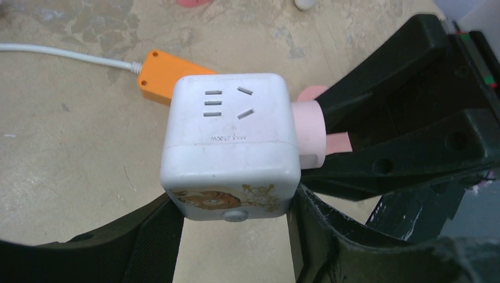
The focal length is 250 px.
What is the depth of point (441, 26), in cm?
11.5
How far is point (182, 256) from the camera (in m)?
0.277
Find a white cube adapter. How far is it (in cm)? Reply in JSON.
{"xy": [232, 160], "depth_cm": 9.6}
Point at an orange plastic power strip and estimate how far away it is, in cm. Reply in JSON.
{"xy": [165, 68], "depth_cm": 27.8}
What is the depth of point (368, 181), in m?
0.152
